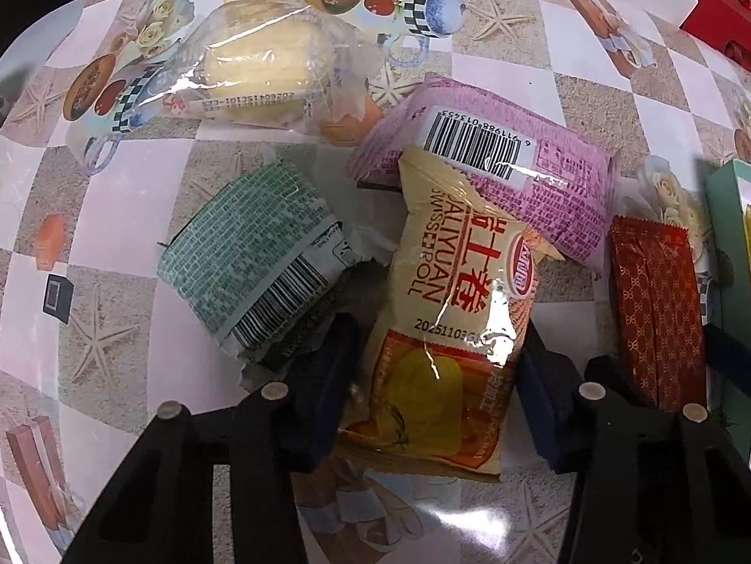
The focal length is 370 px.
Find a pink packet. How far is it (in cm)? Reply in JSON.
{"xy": [524, 162], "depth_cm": 12.2}
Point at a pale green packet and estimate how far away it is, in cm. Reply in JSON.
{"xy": [264, 251], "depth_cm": 10.3}
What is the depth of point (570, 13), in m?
0.210
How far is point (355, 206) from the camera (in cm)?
14.3
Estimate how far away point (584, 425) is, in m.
0.068
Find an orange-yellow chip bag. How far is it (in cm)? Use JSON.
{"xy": [438, 364], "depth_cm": 9.3}
